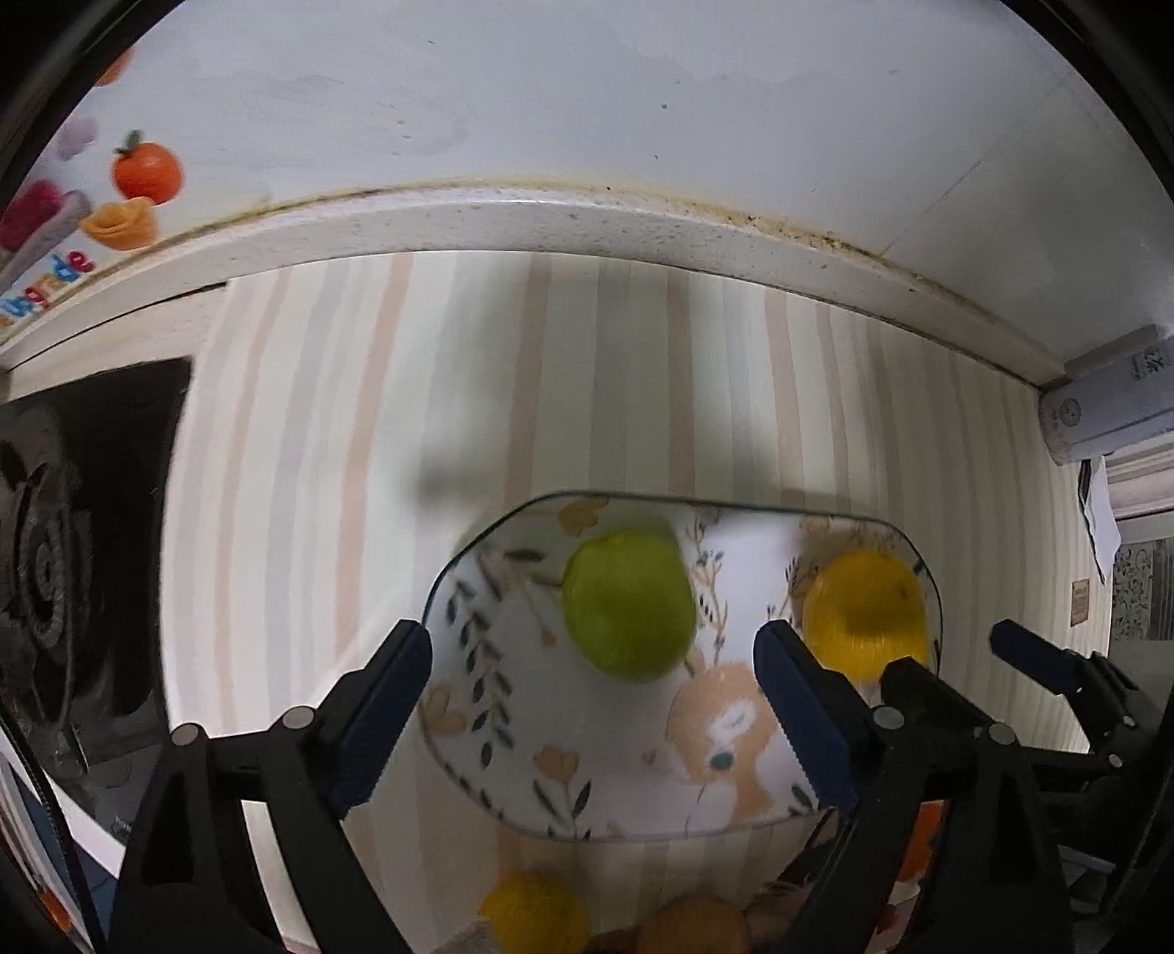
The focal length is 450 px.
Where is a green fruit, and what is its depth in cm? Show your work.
Location: (629, 610)
Endpoints: (567, 625), (691, 590)
Size in the image = sqrt((691 - 567)**2 + (625 - 590)**2) = 129 px
True size ~ 4.7 cm
Distance from the camera = focal length * true size / size in the image = 450 * 4.7 / 129 = 16.4 cm
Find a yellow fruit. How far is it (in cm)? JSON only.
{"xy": [862, 607], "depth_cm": 15.9}
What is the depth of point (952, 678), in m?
0.223
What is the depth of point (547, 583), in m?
0.196
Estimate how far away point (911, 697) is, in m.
0.107
